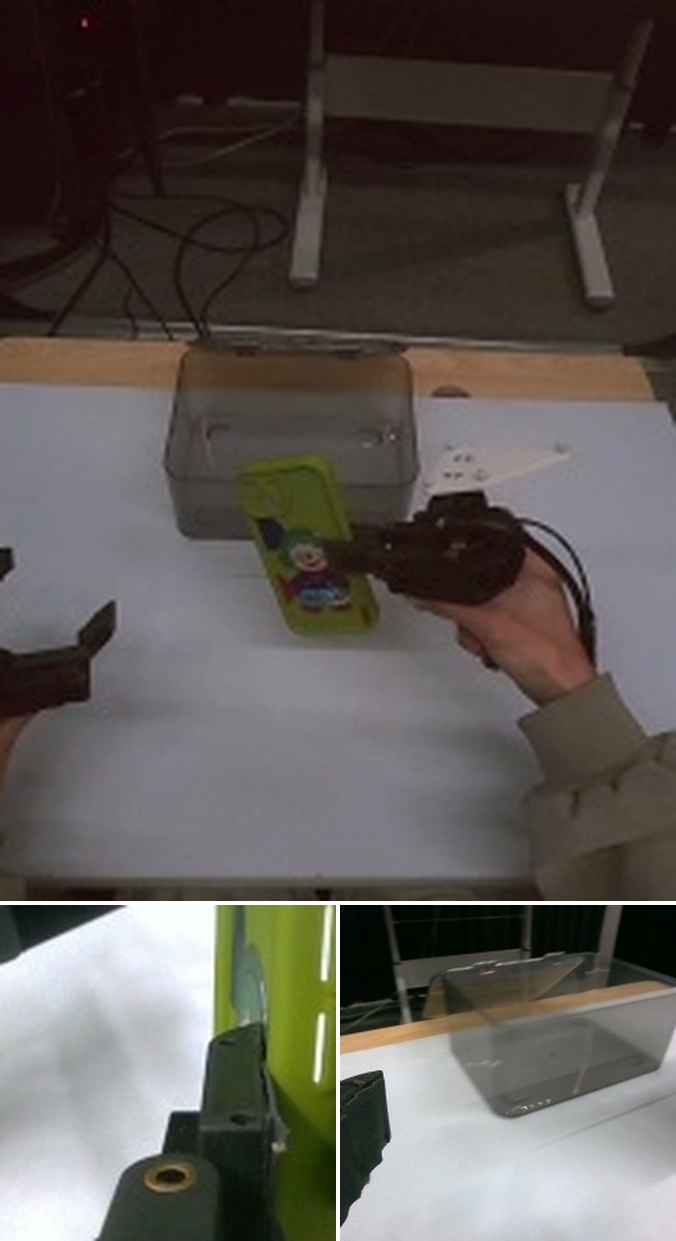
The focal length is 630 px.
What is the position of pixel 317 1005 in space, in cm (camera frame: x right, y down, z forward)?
(2.0, -0.9, 8.3)

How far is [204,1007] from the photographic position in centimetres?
40.0

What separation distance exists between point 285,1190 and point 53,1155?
0.276 m

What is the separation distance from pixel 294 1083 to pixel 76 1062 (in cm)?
32.3

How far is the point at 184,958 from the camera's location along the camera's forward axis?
1.457ft

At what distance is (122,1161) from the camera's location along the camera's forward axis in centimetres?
33.4

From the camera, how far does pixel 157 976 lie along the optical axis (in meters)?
0.438

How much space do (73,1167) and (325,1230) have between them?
26.3cm

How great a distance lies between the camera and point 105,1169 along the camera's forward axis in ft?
1.098

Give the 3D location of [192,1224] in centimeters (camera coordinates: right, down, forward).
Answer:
(0.3, 1.5, 6.3)

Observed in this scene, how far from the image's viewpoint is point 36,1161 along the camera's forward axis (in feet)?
1.167

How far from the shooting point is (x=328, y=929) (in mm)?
79

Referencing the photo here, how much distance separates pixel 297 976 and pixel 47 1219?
10.63 inches

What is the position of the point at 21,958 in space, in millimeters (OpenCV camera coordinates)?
(-115, -92, 514)

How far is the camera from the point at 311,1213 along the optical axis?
92 millimetres

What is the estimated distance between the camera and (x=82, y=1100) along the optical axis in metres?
0.378
